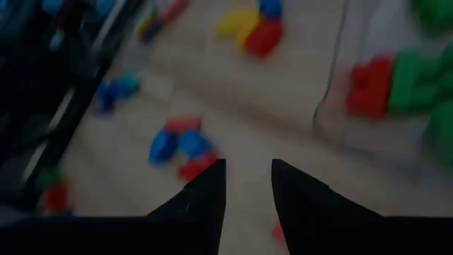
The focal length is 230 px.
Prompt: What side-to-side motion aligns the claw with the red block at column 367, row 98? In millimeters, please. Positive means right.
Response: 138

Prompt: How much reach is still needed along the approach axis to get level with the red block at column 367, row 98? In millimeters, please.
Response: 147

